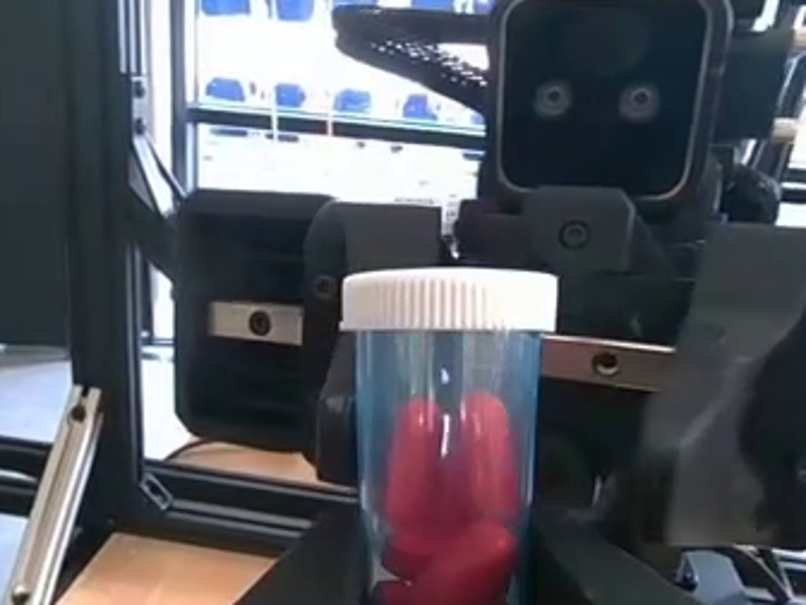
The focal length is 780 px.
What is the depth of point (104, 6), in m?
0.40
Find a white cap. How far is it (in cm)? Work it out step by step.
Pixel: (408, 298)
Opposite edges: (344, 298), (555, 298)
Apparent size = 555 − 344 = 211 px
Physical size ≈ 2.6 cm
Depth = focal length × physical size / apparent size = 780 × 2.6 / 211 = 9.6 cm
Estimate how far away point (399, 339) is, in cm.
9.2
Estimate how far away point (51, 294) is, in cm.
301.9
